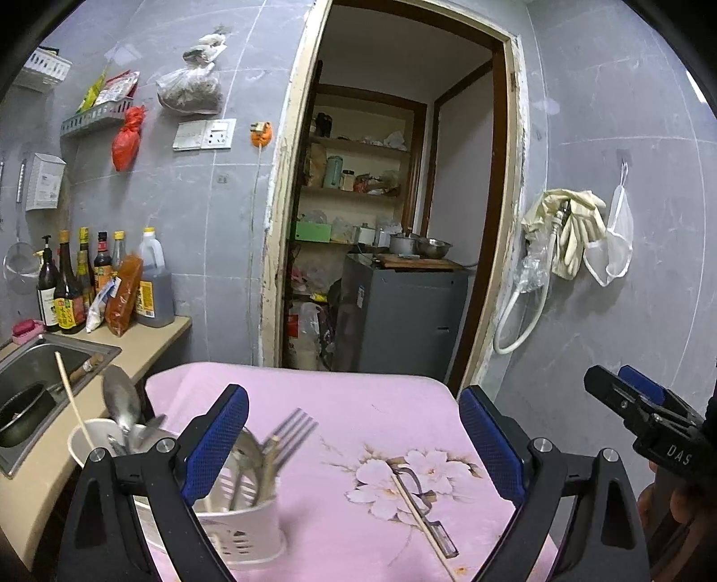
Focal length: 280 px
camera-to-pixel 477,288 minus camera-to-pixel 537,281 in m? about 0.267 metres
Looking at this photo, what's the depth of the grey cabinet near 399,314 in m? about 1.195 metres
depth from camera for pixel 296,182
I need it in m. about 0.747 metres
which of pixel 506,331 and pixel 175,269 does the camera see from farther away pixel 506,331
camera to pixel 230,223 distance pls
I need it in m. about 0.632 metres
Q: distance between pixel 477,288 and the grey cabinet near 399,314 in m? about 0.373 metres
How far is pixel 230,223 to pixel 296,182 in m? about 0.243 metres
